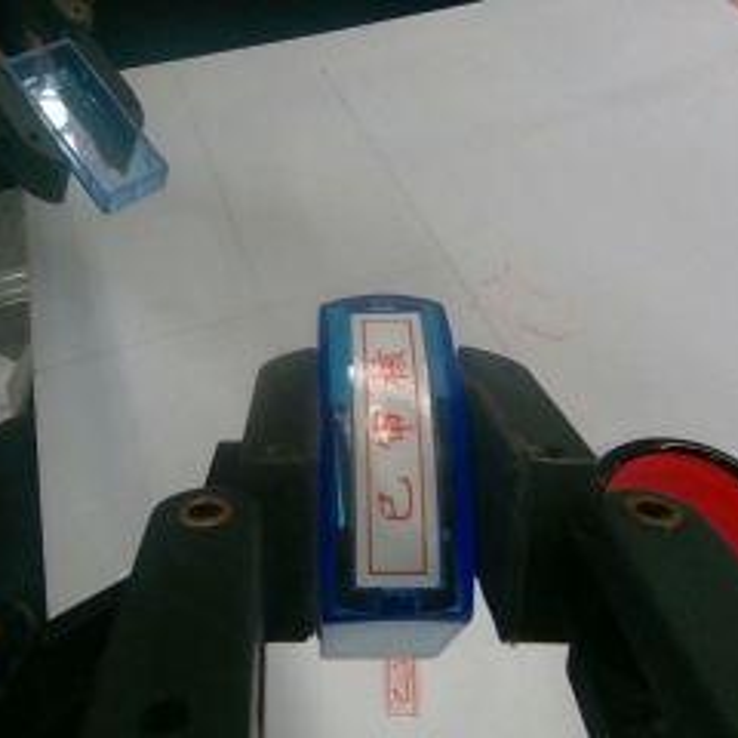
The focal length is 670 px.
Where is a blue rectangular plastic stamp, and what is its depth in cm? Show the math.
Pixel: (118, 164)
Edges: (34, 54), (141, 196)
Apparent size = sqrt((141 - 34)^2 + (196 - 54)^2) = 178 px
Real size: about 5.5 cm
Distance from the camera = focal length * real size / apparent size = 670 * 5.5 / 178 = 20.7 cm
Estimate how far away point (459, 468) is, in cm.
8.5
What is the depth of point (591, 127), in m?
0.388
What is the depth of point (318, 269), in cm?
32.8
